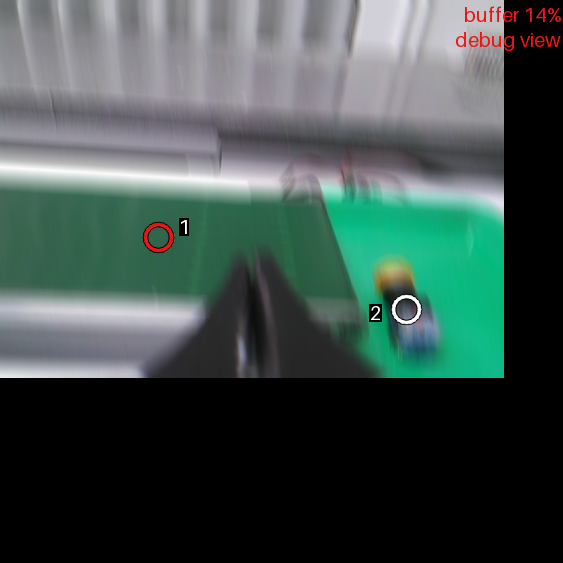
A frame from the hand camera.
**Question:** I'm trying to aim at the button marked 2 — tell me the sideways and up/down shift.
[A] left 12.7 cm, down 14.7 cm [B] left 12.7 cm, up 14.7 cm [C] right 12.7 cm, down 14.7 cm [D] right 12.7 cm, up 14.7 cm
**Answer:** C

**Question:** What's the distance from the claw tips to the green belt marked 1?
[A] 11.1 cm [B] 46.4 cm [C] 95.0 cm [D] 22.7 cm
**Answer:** D

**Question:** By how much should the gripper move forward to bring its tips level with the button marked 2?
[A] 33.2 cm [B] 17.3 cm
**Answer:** B

